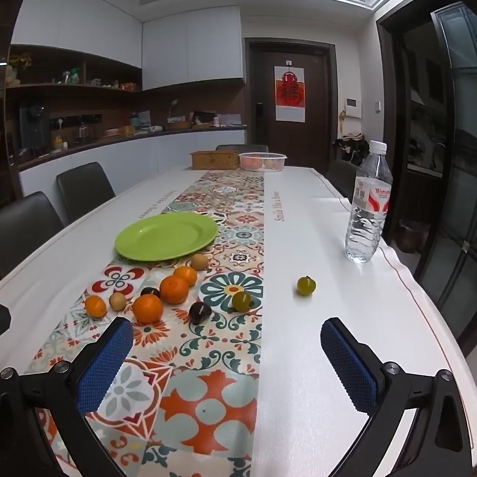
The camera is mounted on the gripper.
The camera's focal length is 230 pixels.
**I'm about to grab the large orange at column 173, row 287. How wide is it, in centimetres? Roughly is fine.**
4 centimetres

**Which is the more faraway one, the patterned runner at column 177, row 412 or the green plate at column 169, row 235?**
the green plate

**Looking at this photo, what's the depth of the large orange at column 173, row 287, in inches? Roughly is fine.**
12 inches

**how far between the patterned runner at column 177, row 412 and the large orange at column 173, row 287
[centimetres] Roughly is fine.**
16 centimetres

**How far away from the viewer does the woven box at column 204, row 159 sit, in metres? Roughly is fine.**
1.18 metres

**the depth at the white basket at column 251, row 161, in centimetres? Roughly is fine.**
113 centimetres

